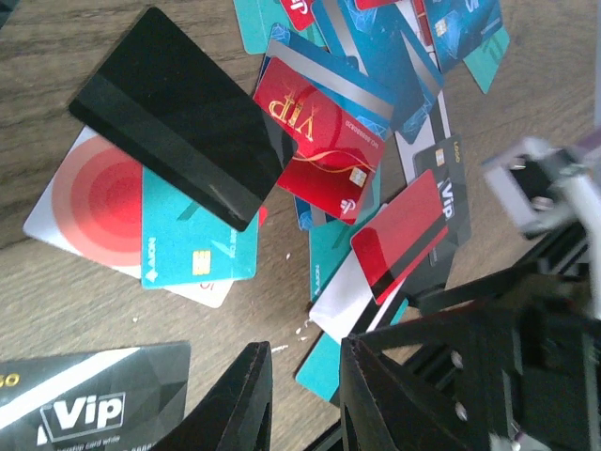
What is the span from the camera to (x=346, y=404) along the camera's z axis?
3.35 inches

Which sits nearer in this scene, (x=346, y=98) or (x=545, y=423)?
(x=545, y=423)

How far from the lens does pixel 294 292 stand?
0.203 m

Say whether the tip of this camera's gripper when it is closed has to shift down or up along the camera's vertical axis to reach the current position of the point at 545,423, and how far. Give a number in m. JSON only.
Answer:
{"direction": "down", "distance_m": 0.034}

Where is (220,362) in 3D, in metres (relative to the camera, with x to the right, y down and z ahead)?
(-0.042, 0.066, 0.183)

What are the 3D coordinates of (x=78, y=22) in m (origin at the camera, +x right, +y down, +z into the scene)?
(-0.081, -0.074, 0.130)

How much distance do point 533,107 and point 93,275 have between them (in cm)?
36.8

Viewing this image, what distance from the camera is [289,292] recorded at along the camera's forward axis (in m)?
0.201

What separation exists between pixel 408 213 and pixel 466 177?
7.1 centimetres

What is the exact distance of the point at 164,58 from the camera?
0.483 ft

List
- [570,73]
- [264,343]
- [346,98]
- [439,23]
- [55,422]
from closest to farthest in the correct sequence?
[264,343], [55,422], [346,98], [439,23], [570,73]

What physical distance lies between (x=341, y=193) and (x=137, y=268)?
0.112 m

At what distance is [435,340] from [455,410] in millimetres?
30

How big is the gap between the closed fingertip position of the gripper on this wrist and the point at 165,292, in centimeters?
9.2

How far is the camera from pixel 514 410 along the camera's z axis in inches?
5.28

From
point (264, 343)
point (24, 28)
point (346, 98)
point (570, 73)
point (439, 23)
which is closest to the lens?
point (264, 343)

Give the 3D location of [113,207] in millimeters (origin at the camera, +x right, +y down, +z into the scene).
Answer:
(-76, -9, 145)

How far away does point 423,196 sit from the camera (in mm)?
254

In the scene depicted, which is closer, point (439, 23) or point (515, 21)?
point (439, 23)

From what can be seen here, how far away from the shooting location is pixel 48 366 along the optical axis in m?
0.140

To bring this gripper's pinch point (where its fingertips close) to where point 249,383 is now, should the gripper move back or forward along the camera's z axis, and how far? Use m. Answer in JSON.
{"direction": "back", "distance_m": 0.026}

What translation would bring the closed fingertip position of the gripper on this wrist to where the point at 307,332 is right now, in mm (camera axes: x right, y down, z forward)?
(1, 25, 118)

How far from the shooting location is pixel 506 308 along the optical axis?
5.25 inches

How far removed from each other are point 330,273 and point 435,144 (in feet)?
0.395

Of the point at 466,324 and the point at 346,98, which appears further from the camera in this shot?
the point at 346,98

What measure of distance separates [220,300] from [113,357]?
0.050 metres

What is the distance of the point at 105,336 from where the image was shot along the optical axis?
15.0 cm
